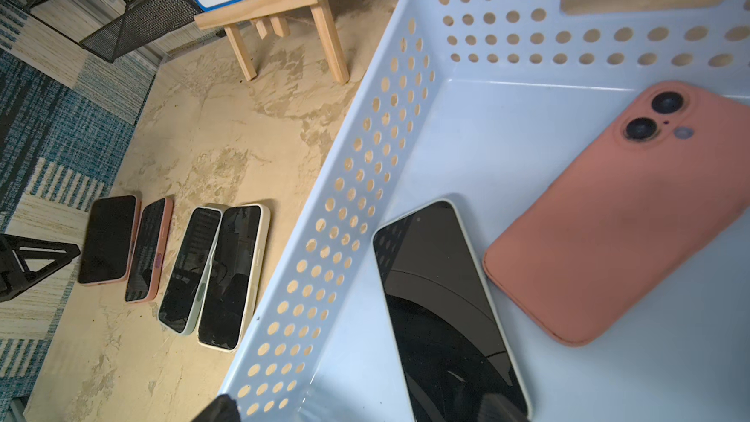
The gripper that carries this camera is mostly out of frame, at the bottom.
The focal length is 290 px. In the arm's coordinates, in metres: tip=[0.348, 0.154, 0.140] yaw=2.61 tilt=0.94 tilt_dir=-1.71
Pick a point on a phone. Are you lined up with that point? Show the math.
Phone: at (674, 171)
Where the gripper would land if lowered straight down: (442, 394)
Error right in the picture ≈ 0.143 m
Error up in the picture ≈ 0.111 m
Picture right, in the arm's axes = (cos(yaw), sin(yaw)) = (cos(2.61), sin(2.61)) = (-0.862, 0.507)
Picture up, in the arm's axes = (-sin(yaw), cos(yaw)) = (-0.507, -0.862)
Move = error right × picture right + error up × picture up = 0.143 × (-0.862, 0.507) + 0.111 × (-0.507, -0.862) = (-0.180, -0.023) m
Target = tip + move = (0.348, 0.154) + (-0.180, -0.023) = (0.168, 0.131) m
Distance to move = √((-0.180)² + (-0.023)²) = 0.181 m
Lined up (within 0.02 m)? 0.181 ≥ 0.02, so no
